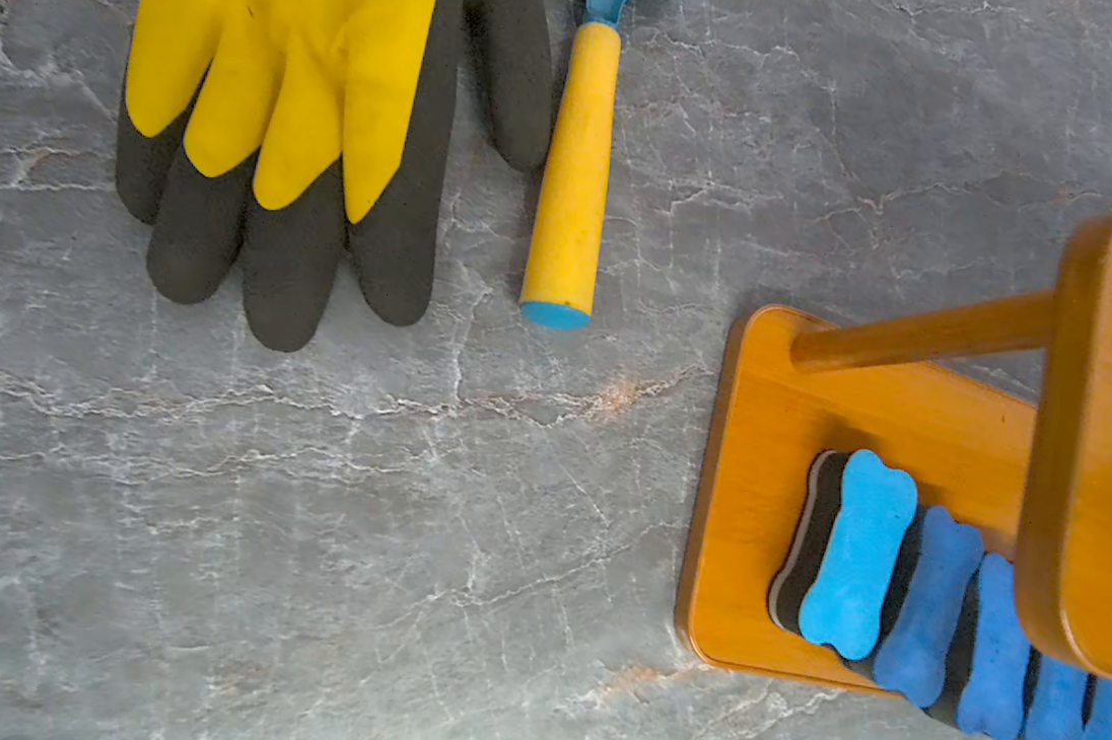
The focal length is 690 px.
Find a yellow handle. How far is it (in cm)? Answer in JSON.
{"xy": [564, 253], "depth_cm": 22.9}
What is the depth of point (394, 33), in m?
0.206
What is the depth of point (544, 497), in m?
0.248
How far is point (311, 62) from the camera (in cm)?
20.6
